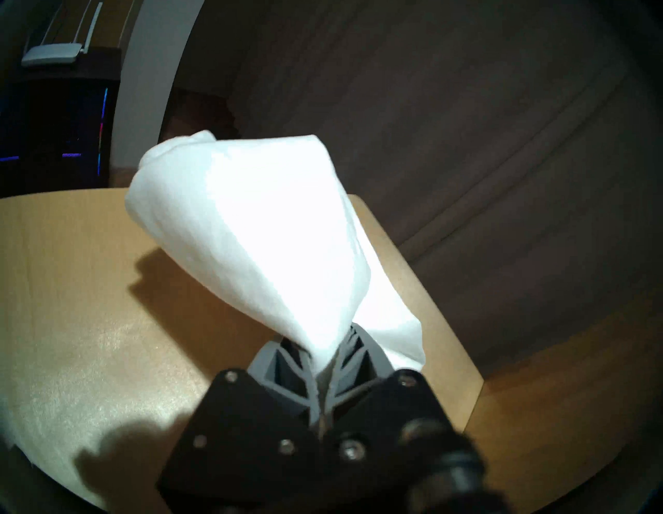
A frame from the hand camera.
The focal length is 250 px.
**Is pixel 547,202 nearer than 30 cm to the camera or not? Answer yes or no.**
No.

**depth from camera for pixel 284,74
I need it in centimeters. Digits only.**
127.6

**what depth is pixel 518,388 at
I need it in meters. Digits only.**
0.261

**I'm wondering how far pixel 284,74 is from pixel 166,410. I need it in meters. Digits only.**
1.582

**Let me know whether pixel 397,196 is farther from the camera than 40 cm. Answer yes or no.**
Yes.

